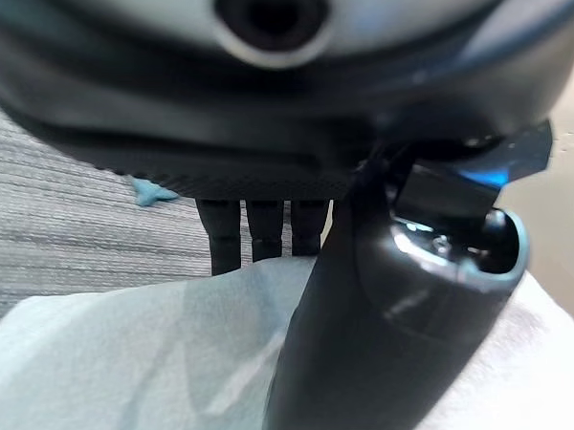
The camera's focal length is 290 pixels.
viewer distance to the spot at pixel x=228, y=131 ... 6.4 cm
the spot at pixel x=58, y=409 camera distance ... 9.9 cm
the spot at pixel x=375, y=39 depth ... 5.1 cm
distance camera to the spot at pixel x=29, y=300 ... 12.1 cm
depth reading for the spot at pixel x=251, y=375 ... 10.6 cm
